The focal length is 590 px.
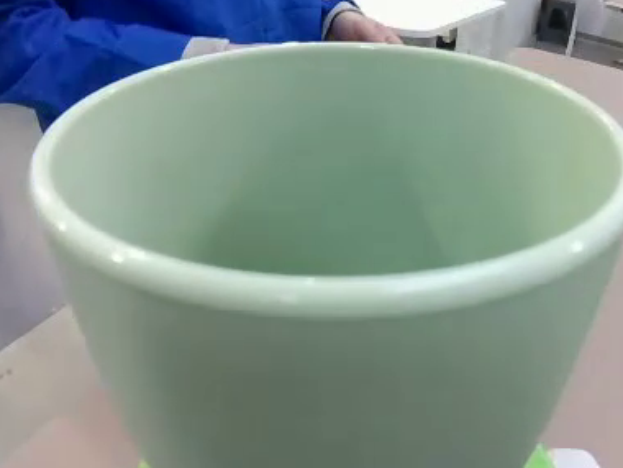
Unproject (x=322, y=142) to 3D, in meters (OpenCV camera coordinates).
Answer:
(0.002, -0.017, 0.112)

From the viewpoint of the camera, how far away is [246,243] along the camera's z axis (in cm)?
11.6

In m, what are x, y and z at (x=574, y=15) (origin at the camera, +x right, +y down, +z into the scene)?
(2.127, -1.766, 4.276)

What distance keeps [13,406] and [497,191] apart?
156.1cm

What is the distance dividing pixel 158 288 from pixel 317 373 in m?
0.016

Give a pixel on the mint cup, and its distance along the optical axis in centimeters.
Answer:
[330, 304], 4.9 centimeters

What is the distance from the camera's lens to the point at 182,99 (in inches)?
3.81

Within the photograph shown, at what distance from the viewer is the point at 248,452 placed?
6.2cm

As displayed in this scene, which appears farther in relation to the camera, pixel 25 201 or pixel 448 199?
pixel 25 201

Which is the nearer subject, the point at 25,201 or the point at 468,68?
the point at 468,68

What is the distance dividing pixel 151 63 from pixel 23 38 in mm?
115

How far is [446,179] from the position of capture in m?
0.110

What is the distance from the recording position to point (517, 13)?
3.943 metres

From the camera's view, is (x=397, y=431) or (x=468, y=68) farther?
(x=468, y=68)

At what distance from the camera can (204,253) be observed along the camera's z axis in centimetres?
10.9

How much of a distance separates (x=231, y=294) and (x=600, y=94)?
88.9 centimetres

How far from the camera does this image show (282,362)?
5.2 cm

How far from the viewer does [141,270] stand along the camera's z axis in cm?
5.2
